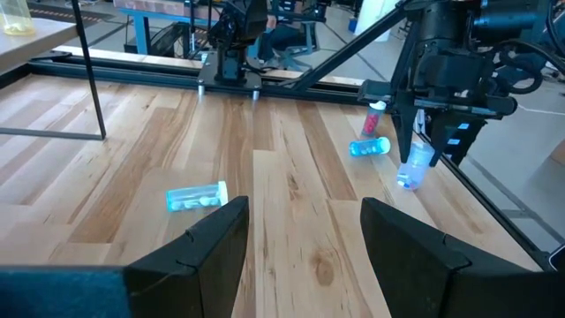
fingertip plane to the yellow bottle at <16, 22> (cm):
18.7
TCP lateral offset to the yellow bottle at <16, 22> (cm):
left by 25.3
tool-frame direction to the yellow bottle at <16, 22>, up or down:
up
